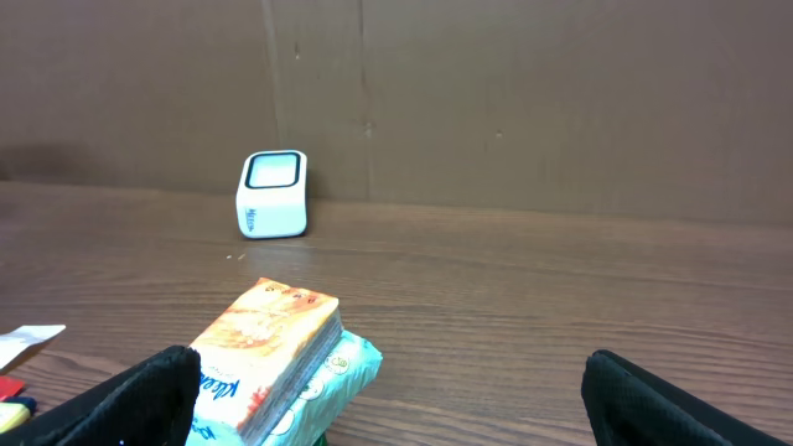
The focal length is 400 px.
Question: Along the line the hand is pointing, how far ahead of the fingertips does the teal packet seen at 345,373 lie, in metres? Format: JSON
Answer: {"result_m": 0.074}

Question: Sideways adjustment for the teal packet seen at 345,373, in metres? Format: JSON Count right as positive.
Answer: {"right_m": -0.024}

